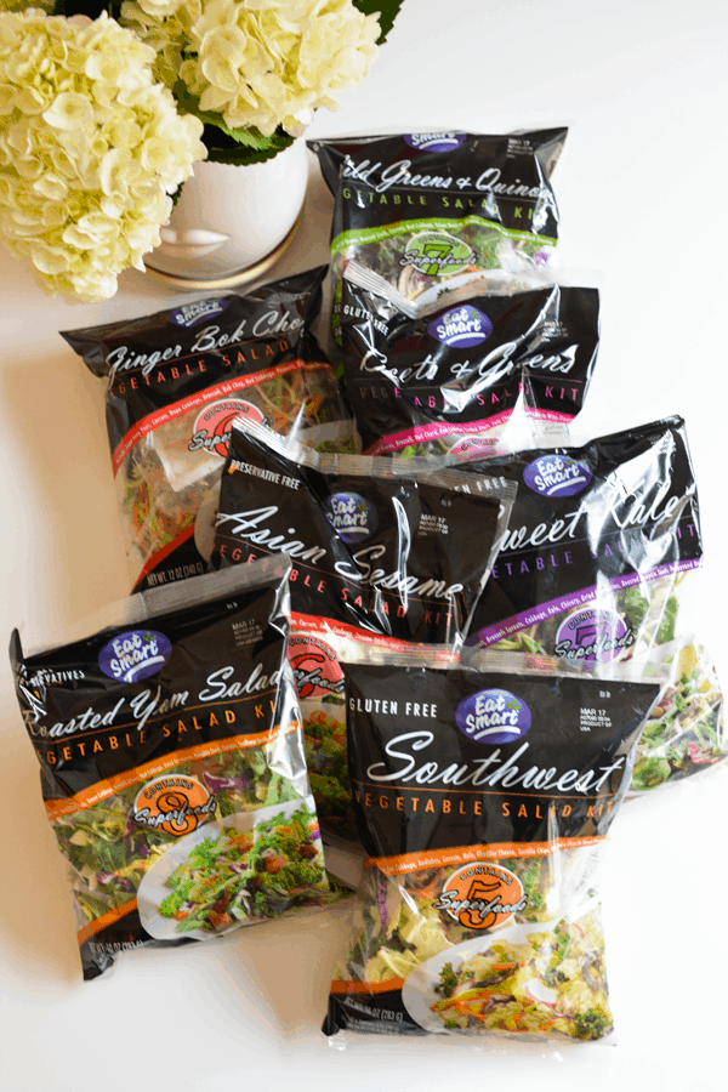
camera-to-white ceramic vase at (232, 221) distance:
953 mm
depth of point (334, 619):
861 mm
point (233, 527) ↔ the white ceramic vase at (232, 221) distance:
244 mm
